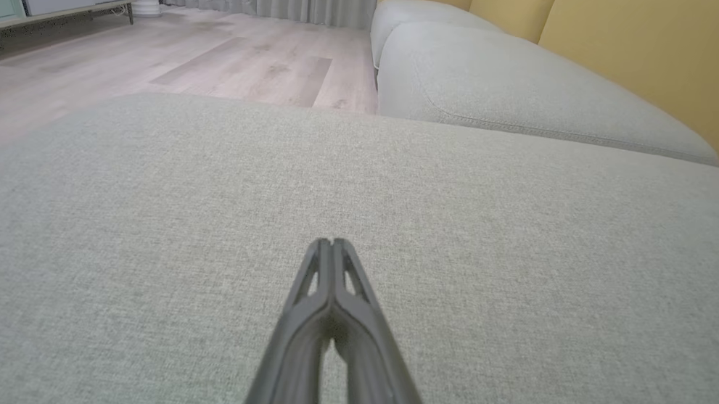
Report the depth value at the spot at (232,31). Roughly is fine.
262 centimeters.
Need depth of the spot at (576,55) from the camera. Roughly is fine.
125 centimeters.
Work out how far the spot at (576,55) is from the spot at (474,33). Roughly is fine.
36 centimeters.
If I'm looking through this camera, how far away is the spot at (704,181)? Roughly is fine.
38 centimeters.
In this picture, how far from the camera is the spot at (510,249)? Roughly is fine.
23 centimeters.
